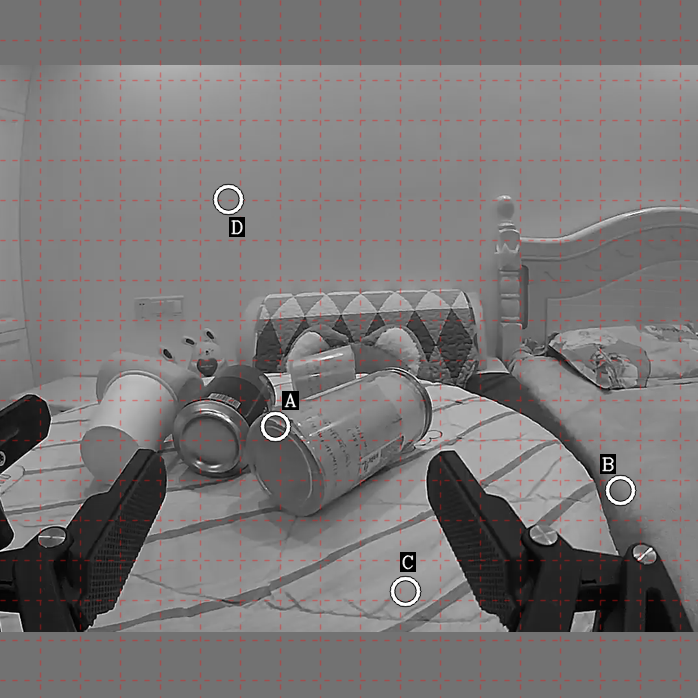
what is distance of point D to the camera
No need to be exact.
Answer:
53 inches, roughly.
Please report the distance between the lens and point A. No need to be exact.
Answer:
About 9 inches from the camera.
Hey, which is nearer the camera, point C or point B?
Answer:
Point C is nearer the lens.
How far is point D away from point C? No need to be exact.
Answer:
I get 56 inches.
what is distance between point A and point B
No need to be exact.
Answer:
They're about 21 inches apart.
